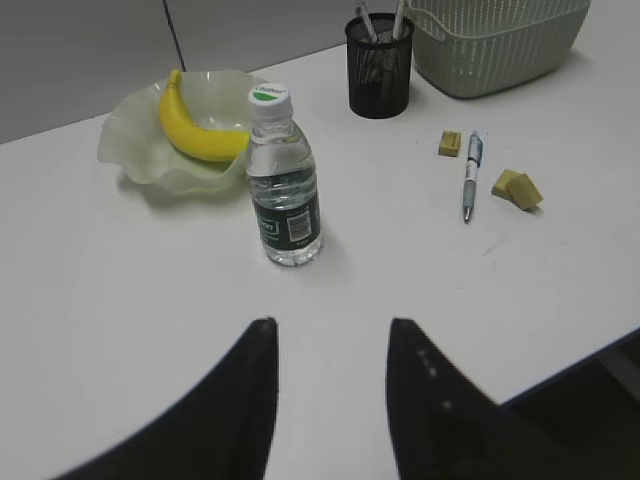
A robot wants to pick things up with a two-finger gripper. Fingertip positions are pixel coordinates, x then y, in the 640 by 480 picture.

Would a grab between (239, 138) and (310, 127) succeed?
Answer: Yes

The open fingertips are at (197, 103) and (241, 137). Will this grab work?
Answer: No

